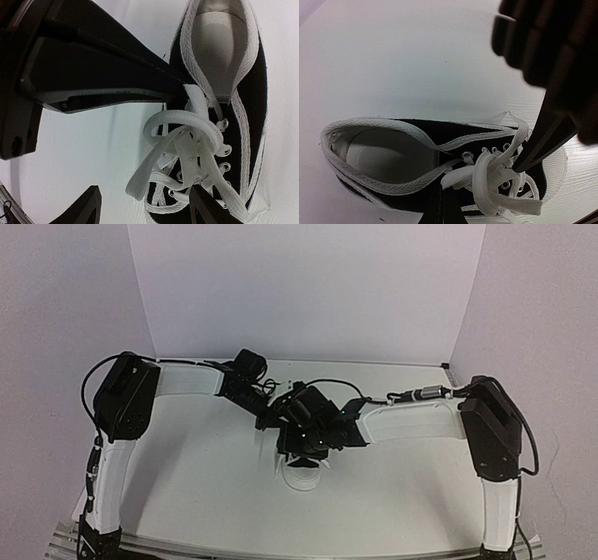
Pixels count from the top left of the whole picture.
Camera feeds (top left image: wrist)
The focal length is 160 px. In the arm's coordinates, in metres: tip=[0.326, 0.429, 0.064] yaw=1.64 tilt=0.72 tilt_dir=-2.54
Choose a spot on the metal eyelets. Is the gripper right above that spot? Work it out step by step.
Metal eyelets: pixel (227, 150)
Going straight down, the gripper lands at: (155, 185)
Gap right in the picture ≈ 0.049 m
Gap up in the picture ≈ 0.028 m
Picture right, in the arm's axes = (cos(yaw), sin(yaw)) = (cos(1.64), sin(1.64)) = (-0.069, 0.998)
Picture up, in the arm's axes = (-sin(yaw), cos(yaw)) = (-0.998, -0.069)
Move = gap right × picture right + gap up × picture up = 0.049 × (-0.069, 0.998) + 0.028 × (-0.998, -0.069) = (-0.031, 0.047) m
New position = tip + move = (0.326, 0.429) + (-0.031, 0.047) = (0.295, 0.476) m
Distance to move = √((-0.031)² + 0.047²) = 0.056 m
Lined up (within 0.02 m)? 0.056 ≥ 0.02, so no
